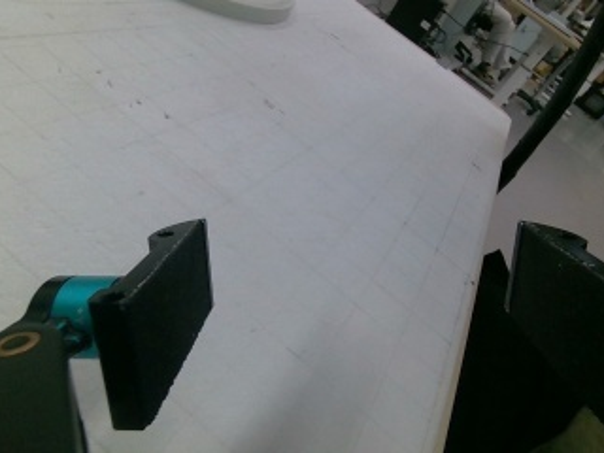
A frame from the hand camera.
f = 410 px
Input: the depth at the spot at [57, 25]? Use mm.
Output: 216 millimeters
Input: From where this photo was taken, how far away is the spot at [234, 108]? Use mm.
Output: 241 millimeters
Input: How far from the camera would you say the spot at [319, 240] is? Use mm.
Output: 197 millimeters
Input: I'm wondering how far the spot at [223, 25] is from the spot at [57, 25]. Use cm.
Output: 12.5 centimeters
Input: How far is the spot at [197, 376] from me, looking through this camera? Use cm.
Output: 12.8 centimeters
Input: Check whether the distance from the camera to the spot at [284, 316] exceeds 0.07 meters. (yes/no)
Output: Yes
